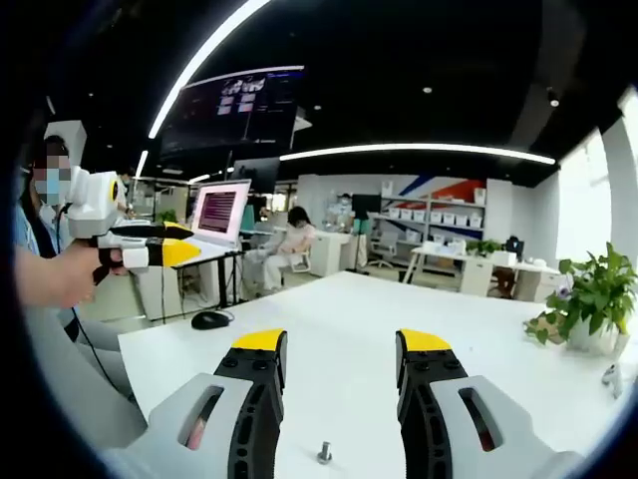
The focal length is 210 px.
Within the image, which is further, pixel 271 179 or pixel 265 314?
pixel 271 179

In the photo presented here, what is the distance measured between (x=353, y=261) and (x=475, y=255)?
94.32 inches

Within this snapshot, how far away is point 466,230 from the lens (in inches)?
178.23

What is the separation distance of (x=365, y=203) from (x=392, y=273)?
5.106ft

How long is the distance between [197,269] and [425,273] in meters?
4.224

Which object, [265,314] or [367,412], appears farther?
[265,314]

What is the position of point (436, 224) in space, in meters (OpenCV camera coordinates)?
(2.510, -0.354, 4.897)

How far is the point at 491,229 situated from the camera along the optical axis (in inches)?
163.10

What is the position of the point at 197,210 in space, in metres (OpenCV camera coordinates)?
(-0.610, -0.124, 0.781)

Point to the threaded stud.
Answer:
(324, 452)

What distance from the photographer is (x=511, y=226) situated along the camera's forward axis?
386.7 centimetres

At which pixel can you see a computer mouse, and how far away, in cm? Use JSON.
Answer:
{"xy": [210, 319], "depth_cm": 45.7}

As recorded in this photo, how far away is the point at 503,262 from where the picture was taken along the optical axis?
2226mm

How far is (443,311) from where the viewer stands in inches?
27.83

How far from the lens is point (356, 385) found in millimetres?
332

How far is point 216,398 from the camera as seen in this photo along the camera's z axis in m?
0.047

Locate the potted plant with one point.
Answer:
(588, 299)

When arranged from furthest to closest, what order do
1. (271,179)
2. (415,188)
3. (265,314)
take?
(415,188)
(271,179)
(265,314)

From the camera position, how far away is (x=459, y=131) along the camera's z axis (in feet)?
9.110

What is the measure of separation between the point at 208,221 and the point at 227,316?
0.420 meters
